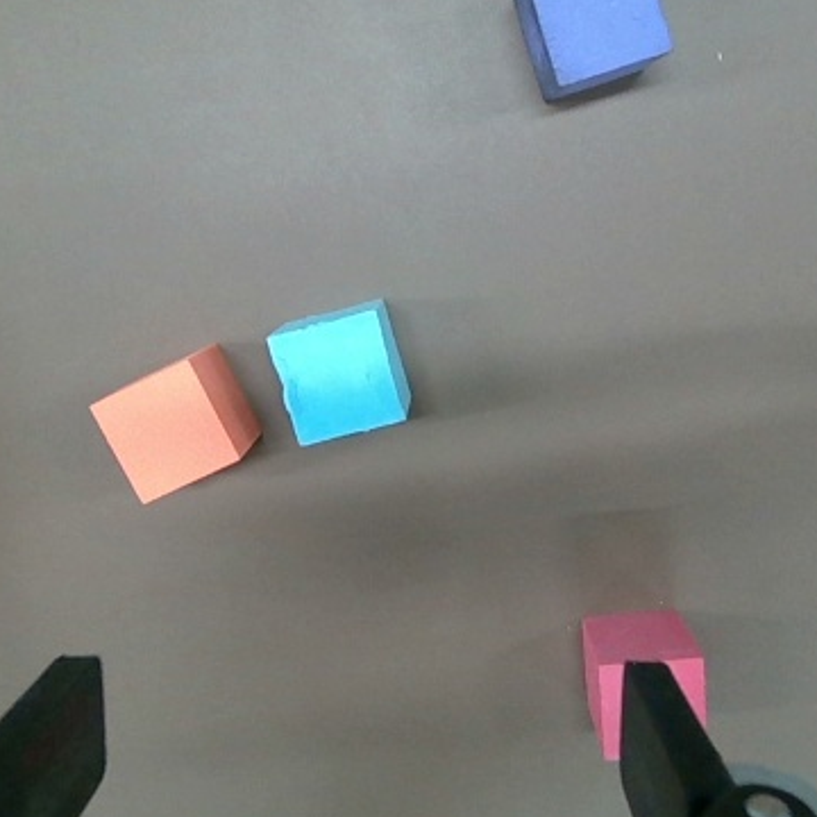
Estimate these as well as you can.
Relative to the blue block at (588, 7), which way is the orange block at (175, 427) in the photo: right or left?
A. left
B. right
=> A
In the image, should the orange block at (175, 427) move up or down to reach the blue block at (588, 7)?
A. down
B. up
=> B
